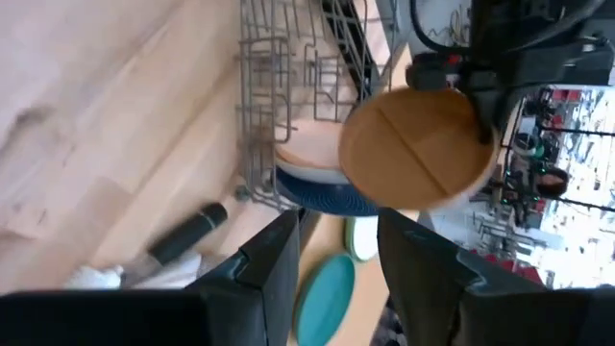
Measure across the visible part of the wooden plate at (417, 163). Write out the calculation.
Actual span ≈ 18.5 cm
Edges: (339, 146), (496, 153)
Span in the image = √((496 - 339)² + (153 - 146)²) = 157 px
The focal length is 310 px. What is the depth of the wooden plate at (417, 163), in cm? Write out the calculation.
Distance from the camera = focal length · actual span / span in the image = 310 · 18.5 / 157 = 36.5 cm
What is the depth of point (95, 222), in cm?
34.7
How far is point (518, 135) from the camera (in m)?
3.062
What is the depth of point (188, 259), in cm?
40.7
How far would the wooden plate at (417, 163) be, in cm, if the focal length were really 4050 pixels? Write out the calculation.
Distance from the camera = focal length · actual span / span in the image = 4050 · 18.5 / 157 = 477.2 cm
